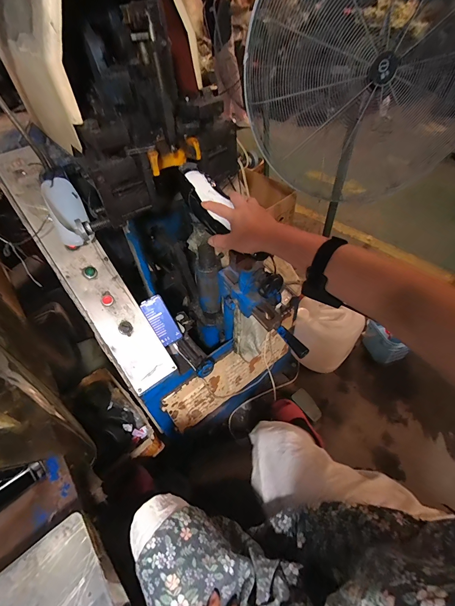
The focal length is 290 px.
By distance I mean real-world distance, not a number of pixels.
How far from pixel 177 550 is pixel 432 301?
0.49m

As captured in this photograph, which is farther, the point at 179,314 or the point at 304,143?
the point at 304,143

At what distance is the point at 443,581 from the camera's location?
211 mm

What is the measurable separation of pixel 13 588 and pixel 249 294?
63.1 cm

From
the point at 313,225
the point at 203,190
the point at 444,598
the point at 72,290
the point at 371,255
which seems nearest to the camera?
the point at 444,598

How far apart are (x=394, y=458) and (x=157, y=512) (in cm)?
109.3

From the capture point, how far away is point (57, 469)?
0.63 m

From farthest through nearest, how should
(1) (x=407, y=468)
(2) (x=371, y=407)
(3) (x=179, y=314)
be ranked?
(2) (x=371, y=407) > (1) (x=407, y=468) > (3) (x=179, y=314)

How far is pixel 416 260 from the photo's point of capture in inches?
83.89

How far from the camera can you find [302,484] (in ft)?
1.81

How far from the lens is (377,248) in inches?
86.45

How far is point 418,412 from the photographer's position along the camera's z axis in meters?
1.31

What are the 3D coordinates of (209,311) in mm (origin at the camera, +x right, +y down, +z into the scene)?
(-56, 28, 916)

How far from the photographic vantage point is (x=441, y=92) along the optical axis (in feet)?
2.76

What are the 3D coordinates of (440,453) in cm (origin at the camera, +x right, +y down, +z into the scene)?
(90.1, 64.0, 122.0)

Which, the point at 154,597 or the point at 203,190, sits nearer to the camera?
the point at 154,597

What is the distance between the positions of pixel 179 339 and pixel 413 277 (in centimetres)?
68.4

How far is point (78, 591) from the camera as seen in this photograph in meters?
0.44

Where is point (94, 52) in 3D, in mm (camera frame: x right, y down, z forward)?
(-274, -516, 592)

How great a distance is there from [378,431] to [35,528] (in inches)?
51.73

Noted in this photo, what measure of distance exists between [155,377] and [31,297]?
948 millimetres

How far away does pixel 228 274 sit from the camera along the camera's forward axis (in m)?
0.72

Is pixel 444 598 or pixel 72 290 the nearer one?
pixel 444 598
